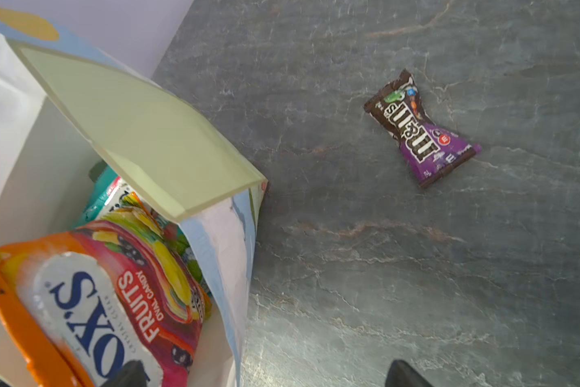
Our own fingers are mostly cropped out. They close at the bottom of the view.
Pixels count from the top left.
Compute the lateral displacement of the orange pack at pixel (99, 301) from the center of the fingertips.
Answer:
In the left-right direction, the orange pack is displaced from the claw by 8.8 cm left.
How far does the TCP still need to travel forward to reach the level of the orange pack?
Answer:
The forward offset of the orange pack from the gripper's fingertips along the gripper's axis is 5.0 cm.
